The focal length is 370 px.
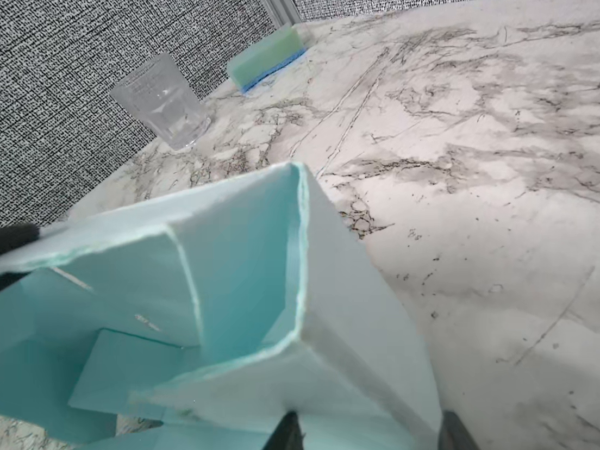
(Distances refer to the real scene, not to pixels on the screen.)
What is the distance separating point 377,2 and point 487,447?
566mm

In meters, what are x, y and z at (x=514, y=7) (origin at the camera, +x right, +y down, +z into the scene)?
(0.200, -0.191, 0.308)

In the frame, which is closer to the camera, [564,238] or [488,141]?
[564,238]

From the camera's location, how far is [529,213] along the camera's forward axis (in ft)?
0.55

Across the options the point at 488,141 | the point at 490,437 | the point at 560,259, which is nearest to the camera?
the point at 490,437

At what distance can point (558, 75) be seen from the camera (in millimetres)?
218

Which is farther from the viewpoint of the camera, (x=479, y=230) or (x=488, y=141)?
(x=488, y=141)

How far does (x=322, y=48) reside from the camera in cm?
50.9

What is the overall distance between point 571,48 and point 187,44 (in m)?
0.61

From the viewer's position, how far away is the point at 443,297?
167 mm

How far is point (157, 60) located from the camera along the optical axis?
503mm

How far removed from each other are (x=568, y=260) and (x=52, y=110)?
0.70m

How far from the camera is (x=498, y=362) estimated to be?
135 mm

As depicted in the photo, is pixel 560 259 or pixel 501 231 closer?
pixel 560 259

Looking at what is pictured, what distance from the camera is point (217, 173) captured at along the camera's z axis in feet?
1.34

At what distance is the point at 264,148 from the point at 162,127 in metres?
0.19

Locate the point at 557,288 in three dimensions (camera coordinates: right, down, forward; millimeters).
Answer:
(110, 25, 138)

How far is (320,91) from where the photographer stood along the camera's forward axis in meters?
0.41

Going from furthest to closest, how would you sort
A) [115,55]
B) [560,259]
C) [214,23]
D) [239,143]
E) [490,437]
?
[214,23], [115,55], [239,143], [560,259], [490,437]

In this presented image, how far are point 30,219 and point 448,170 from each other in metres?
0.65

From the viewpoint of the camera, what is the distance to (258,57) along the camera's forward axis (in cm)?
53.4

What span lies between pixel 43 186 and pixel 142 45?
0.26 meters

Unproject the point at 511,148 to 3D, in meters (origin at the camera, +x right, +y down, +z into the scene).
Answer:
(0.128, -0.044, 0.202)
